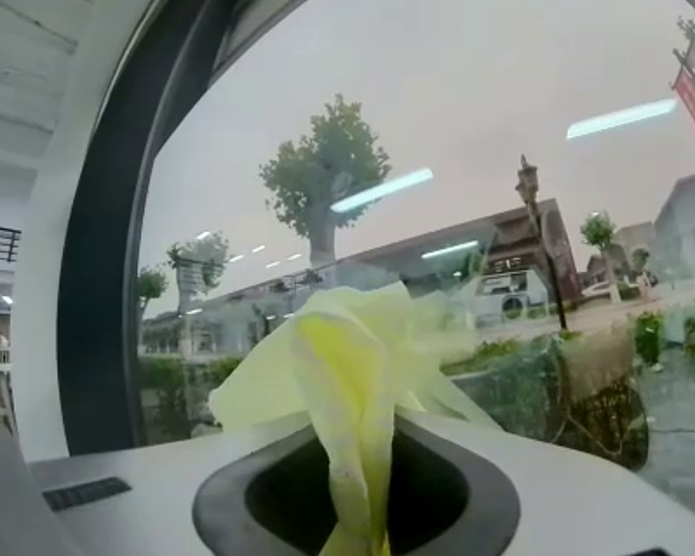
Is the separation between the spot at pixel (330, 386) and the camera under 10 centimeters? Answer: Yes
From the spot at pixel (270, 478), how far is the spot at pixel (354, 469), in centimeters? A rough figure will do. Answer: 3
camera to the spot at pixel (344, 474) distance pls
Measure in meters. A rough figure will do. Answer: 0.07
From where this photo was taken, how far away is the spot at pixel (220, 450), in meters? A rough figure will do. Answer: 0.08
